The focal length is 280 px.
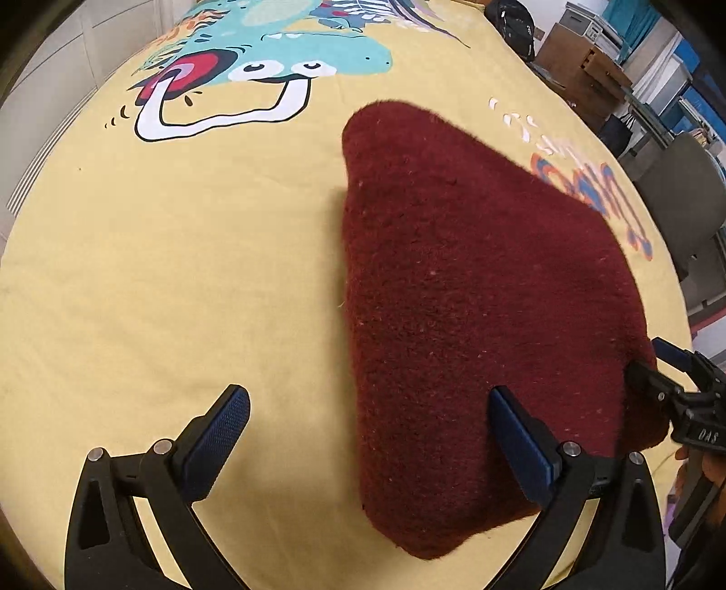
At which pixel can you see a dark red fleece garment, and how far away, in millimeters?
(467,290), 116 millimeters

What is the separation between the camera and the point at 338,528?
0.126 meters

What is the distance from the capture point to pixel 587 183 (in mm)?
302

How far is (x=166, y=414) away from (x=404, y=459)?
14.3 cm

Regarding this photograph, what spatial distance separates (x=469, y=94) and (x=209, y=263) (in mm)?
434

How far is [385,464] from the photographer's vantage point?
0.333 ft

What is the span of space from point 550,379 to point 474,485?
6.5 centimetres

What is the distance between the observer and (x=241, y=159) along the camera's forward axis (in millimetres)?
202

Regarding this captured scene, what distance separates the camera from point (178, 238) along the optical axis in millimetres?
170

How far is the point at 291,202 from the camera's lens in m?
0.193

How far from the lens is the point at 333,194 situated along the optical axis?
0.201 metres

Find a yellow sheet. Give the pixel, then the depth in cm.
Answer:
(181, 282), 16.0 cm

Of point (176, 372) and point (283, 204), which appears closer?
point (176, 372)

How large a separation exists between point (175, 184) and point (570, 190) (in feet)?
1.477

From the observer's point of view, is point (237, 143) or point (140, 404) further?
point (237, 143)

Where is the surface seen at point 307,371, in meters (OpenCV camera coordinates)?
(-0.033, 0.038, 0.157)

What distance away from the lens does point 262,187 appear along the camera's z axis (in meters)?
0.195

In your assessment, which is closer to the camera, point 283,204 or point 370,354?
point 370,354

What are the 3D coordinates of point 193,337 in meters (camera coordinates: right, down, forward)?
(-0.107, 0.020, 0.151)

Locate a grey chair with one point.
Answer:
(681, 191)
